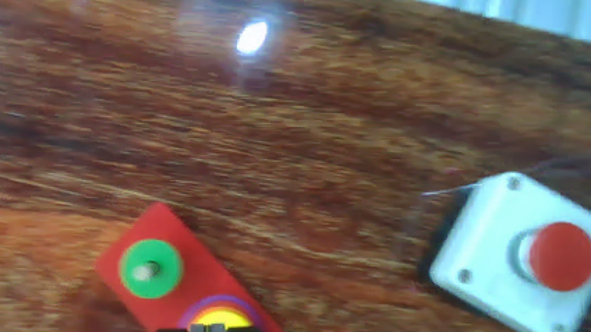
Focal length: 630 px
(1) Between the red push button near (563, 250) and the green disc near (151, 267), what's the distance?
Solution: ~22.4 centimeters
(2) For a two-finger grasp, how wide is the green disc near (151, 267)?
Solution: ~3.5 centimeters
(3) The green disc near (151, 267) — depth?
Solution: ~35.2 centimeters
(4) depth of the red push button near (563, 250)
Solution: ~34.1 centimeters
